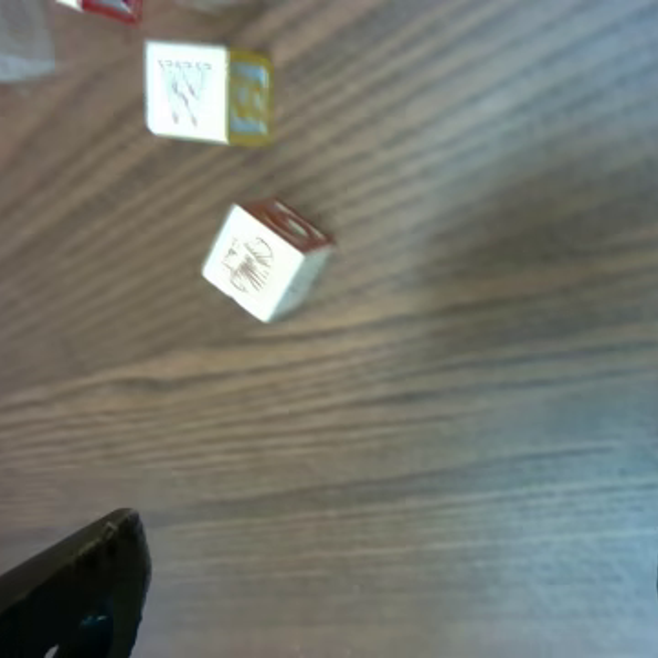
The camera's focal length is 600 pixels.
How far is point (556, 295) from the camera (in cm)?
20.6
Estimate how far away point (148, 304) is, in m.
0.258
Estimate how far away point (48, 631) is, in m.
0.070
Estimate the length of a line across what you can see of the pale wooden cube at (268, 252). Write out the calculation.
True size ≈ 4.0 cm
Endpoints: (238, 301), (295, 210)
Size in pixels = √((295 - 238)² + (301 - 210)²) = 107 px
